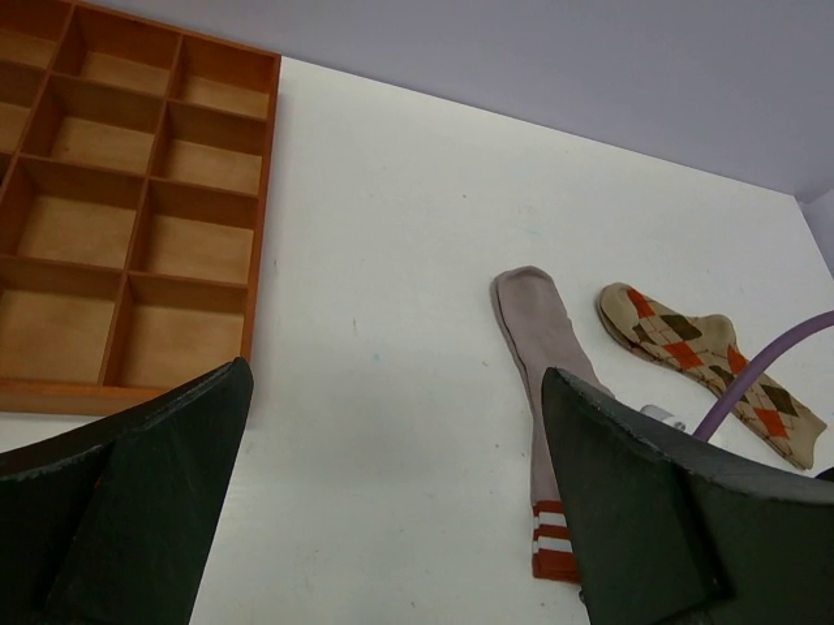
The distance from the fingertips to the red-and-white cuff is 34 cm.
